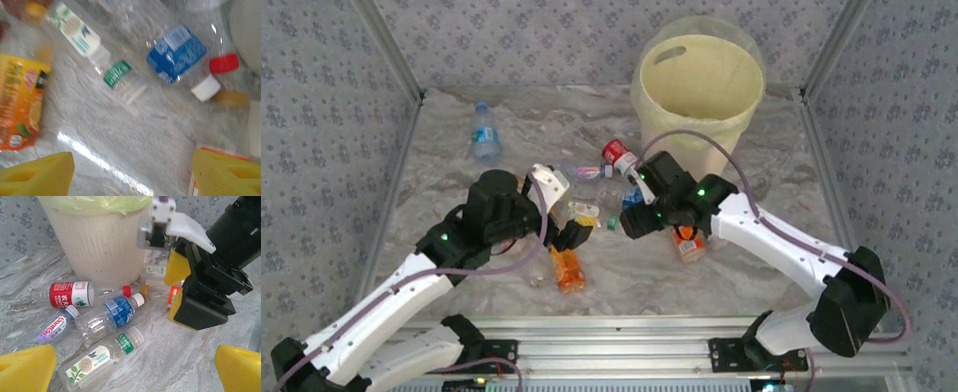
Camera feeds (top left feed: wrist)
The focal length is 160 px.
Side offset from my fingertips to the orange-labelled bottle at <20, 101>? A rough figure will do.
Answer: left by 6 inches
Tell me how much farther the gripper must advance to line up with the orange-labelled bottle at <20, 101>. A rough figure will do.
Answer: ~5 inches
